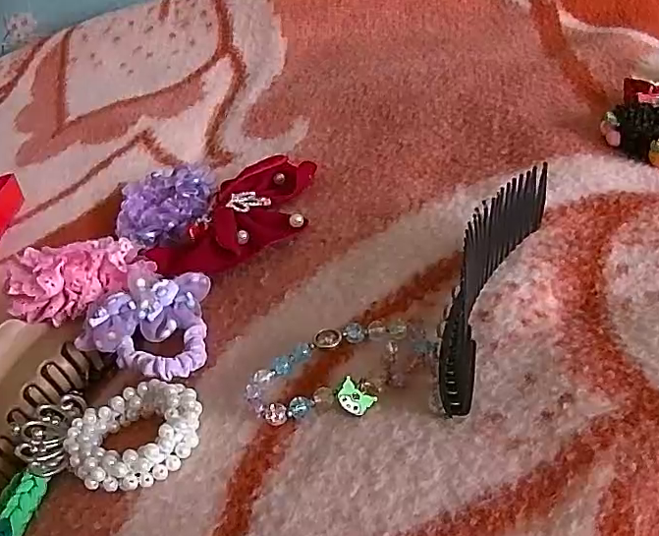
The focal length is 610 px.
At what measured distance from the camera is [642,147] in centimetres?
32.2

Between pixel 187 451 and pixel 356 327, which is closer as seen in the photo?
pixel 187 451

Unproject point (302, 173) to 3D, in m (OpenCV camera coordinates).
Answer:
(-0.016, -0.060, 0.383)

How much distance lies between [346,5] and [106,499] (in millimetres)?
503

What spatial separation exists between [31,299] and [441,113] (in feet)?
0.948

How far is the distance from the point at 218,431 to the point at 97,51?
1.811 feet

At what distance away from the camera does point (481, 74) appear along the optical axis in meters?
0.442

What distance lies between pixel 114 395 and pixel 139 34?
1.584ft

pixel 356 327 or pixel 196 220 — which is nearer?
pixel 356 327

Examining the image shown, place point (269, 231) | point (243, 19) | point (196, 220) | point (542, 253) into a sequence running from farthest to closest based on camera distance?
point (243, 19) > point (196, 220) > point (269, 231) > point (542, 253)

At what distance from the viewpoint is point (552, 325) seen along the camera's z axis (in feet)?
0.784

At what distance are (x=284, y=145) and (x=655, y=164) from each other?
26.3 cm

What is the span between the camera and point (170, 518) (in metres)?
0.191

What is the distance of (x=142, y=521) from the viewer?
192 mm

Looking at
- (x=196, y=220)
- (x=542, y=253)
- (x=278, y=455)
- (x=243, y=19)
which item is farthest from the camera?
(x=243, y=19)

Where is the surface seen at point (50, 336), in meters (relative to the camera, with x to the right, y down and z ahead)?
(-0.147, 0.030, 0.296)

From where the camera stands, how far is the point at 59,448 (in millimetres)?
225

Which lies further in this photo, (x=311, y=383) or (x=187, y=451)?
(x=311, y=383)

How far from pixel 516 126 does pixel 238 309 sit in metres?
0.214

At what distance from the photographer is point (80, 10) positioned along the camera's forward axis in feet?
2.135

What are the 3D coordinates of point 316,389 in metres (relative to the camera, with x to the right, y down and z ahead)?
(-0.005, 0.046, 0.228)

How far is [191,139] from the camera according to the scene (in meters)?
0.502

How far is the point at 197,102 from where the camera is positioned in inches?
21.14
